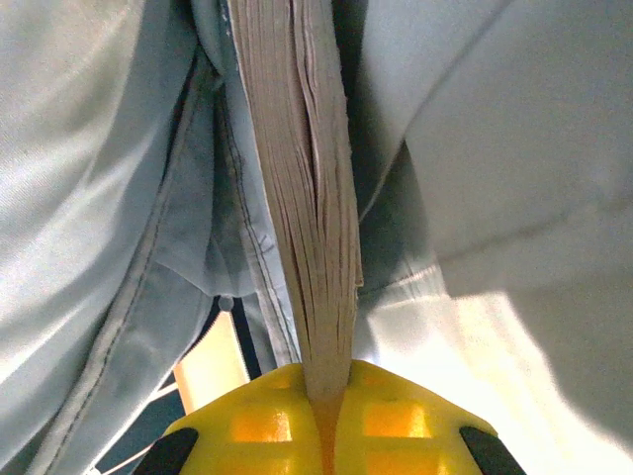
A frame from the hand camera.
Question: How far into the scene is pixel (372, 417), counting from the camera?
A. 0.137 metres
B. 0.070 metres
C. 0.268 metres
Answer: B.

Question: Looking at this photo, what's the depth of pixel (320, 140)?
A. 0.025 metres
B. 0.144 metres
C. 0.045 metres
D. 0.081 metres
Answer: D.

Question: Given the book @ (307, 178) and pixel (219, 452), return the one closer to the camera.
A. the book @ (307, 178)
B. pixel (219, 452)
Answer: B.

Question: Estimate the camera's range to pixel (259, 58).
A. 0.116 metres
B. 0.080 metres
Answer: B.

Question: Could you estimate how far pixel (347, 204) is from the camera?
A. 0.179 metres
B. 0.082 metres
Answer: B.

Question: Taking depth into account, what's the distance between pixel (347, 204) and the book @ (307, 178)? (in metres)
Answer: 0.010 metres

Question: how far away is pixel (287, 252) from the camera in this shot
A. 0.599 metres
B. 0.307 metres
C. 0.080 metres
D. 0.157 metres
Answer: C.

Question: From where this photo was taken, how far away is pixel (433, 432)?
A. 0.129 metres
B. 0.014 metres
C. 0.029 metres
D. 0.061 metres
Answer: D.

